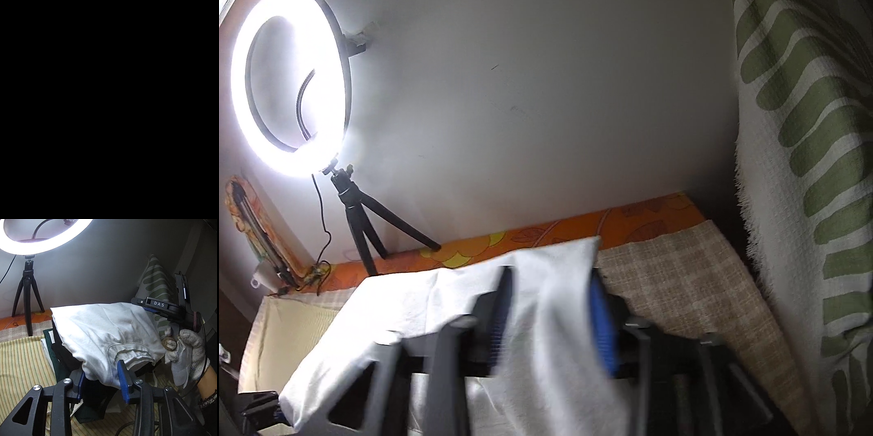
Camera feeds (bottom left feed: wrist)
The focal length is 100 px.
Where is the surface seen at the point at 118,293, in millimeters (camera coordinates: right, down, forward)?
(55, -187, 544)

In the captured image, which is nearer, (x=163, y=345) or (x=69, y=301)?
(x=163, y=345)

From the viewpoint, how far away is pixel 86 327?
0.161 metres

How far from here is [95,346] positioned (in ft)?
0.398

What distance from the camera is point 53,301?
1.129 ft

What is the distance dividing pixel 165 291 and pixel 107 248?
1.218 ft

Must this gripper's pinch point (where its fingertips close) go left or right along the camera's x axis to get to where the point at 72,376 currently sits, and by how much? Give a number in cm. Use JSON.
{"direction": "left", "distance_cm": 2.3}

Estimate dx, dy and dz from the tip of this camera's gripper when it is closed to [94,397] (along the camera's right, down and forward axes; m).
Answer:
(-0.011, 0.065, 0.002)

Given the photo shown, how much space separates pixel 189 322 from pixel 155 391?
15.7cm

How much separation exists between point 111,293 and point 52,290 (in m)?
0.292

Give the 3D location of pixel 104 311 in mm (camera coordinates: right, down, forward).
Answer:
(-8, -35, 226)

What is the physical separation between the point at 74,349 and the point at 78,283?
1.089 ft

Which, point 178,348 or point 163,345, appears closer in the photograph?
point 178,348

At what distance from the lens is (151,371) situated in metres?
0.247

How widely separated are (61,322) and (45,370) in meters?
0.120

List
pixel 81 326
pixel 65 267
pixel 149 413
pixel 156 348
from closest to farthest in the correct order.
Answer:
pixel 149 413 → pixel 81 326 → pixel 156 348 → pixel 65 267

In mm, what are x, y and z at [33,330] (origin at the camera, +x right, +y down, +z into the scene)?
(-218, 4, 242)

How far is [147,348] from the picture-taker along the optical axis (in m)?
0.220

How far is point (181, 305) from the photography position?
160 millimetres

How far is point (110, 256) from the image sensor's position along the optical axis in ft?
1.154

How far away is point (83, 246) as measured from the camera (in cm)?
26.3

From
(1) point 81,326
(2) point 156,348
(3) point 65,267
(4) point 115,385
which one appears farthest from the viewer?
(3) point 65,267

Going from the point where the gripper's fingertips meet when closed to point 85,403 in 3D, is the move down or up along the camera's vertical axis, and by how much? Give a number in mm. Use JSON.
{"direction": "down", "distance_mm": 76}

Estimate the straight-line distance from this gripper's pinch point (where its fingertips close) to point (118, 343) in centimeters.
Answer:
4.9

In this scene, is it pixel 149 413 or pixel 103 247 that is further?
pixel 103 247

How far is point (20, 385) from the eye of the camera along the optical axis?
12.4 cm
